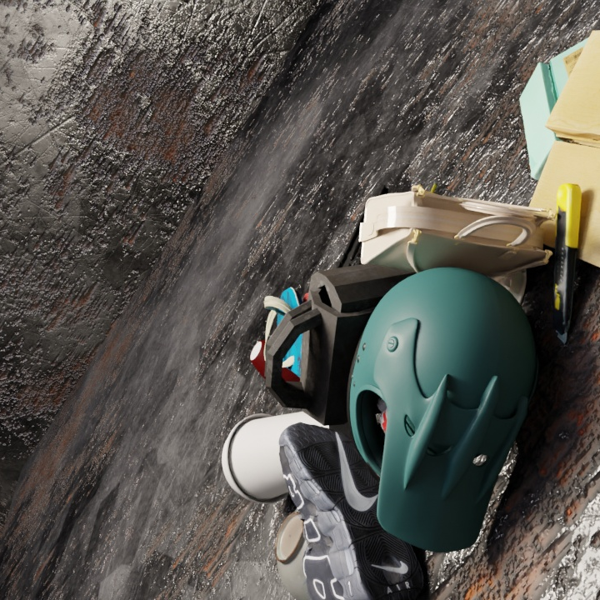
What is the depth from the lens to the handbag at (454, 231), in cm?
83.1
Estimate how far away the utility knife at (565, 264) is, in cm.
81.6
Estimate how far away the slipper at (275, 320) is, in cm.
111.1
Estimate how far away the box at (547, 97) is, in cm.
99.8
